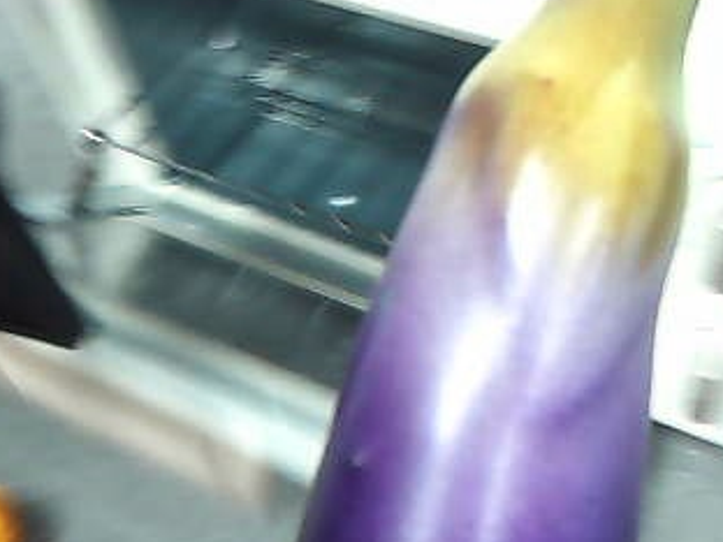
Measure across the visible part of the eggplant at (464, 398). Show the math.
Real span ~ 2.8 cm
Opposite edges: (345, 384), (647, 421)
Span in pixels = sqrt((647 - 345)**2 + (421 - 384)**2) = 304 px
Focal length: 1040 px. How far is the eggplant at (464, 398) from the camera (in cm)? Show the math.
Distance from the camera = focal length * real span / span in pixels = 1040 * 2.8 / 304 = 9.6 cm
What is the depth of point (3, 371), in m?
0.518
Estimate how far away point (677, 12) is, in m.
0.103
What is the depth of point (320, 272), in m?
0.504
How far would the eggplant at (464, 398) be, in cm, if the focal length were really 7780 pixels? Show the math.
Distance from the camera = focal length * real span / span in pixels = 7780 * 2.8 / 304 = 71.7 cm
